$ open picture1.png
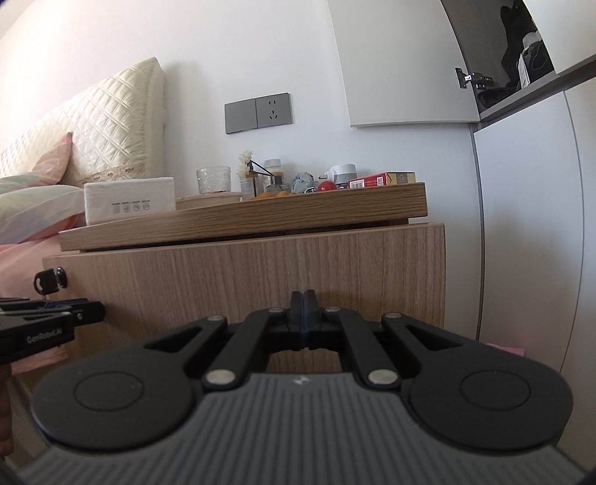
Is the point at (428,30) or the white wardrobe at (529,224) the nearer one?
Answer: white wardrobe at (529,224)
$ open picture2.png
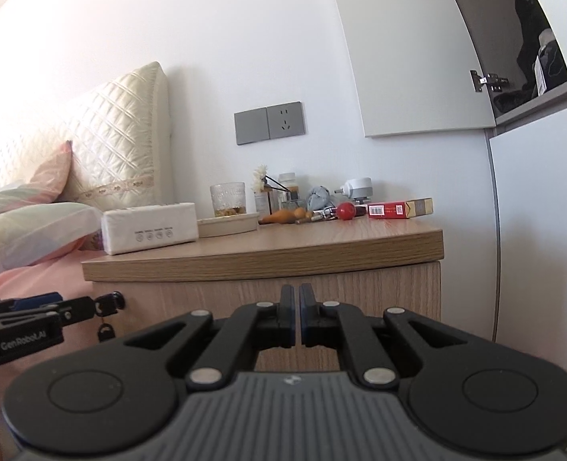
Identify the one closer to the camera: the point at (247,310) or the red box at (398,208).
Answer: point at (247,310)
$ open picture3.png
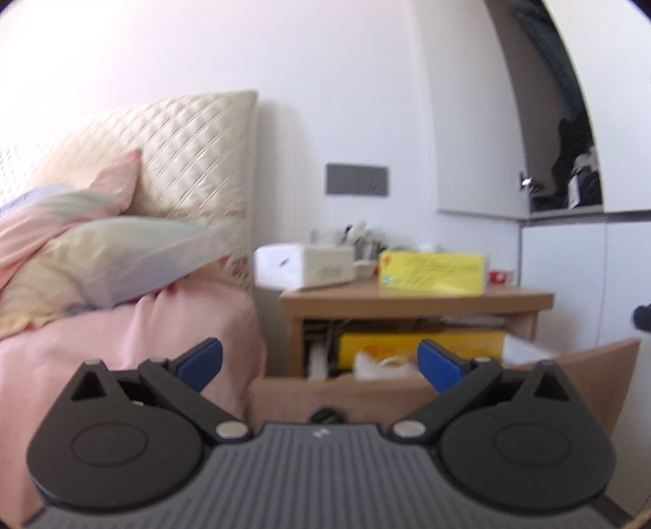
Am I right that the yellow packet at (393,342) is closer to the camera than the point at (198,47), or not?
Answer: yes
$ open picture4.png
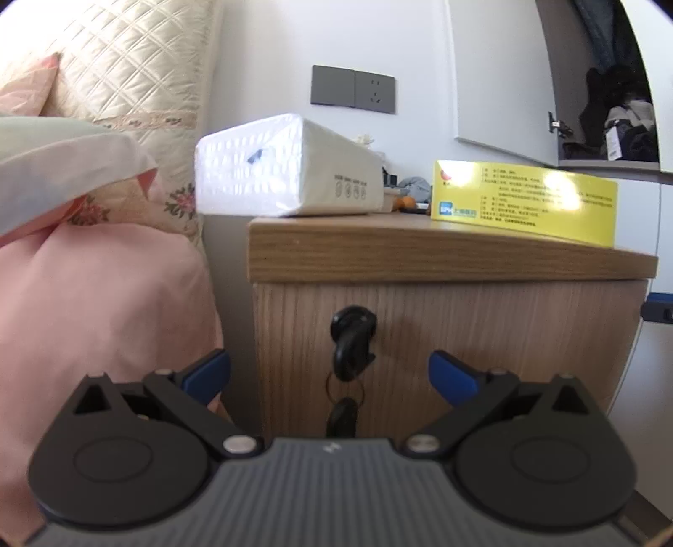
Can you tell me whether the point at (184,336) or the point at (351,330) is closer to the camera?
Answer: point at (351,330)
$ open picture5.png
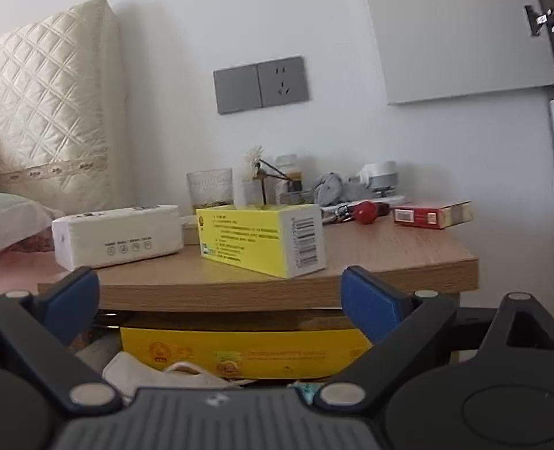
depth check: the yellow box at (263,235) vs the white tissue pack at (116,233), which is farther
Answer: white tissue pack
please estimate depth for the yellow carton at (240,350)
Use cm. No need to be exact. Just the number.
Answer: 38
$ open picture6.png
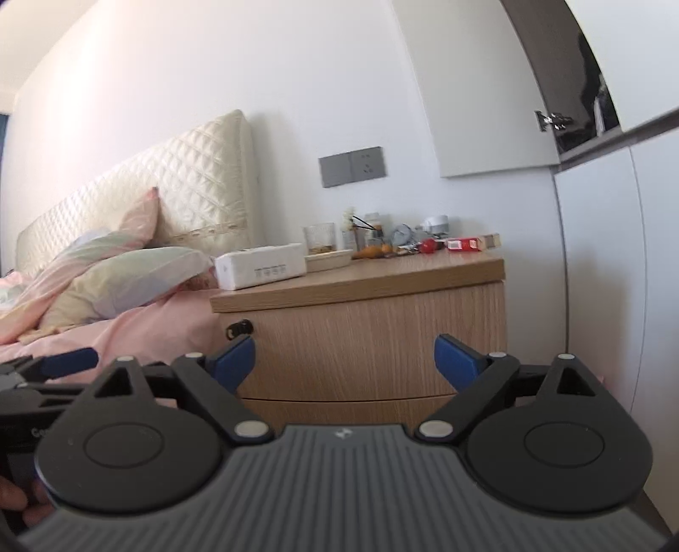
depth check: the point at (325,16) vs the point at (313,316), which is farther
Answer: point at (325,16)
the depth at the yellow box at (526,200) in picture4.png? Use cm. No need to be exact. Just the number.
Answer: 20
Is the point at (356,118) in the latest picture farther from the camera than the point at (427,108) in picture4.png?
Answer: yes
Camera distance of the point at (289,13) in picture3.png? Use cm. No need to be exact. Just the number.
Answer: 72
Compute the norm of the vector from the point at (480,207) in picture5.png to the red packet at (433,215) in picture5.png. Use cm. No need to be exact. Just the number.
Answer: 37
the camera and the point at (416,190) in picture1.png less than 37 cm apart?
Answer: yes
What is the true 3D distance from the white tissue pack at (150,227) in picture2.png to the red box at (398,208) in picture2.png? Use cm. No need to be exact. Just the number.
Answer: 33
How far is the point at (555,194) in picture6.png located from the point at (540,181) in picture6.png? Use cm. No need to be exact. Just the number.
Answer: 6
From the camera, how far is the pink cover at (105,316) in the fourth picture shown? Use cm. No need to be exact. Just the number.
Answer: 14
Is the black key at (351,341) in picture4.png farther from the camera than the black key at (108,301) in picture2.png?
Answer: no
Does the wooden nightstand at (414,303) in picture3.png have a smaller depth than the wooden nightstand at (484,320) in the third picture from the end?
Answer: no
